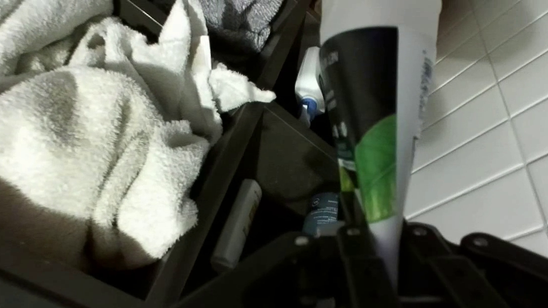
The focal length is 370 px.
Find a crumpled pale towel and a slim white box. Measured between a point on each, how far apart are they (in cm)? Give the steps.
Crumpled pale towel: at (106, 130), depth ≈ 23.9 cm
Slim white box: at (238, 225), depth ≈ 43.0 cm
Offset across the image ≈ 10.1 cm
Depth offset = 43.0 - 23.9 = 19.1 cm
Total distance = √(offset across the image² + depth offset²) = √(10.1² + 19.1²) = 21.6 cm
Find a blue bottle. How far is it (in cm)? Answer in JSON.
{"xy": [323, 212], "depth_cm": 42.5}
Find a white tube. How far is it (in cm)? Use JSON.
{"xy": [365, 95], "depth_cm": 12.6}
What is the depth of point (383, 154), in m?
0.125
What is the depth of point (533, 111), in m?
0.391
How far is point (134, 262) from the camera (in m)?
0.276
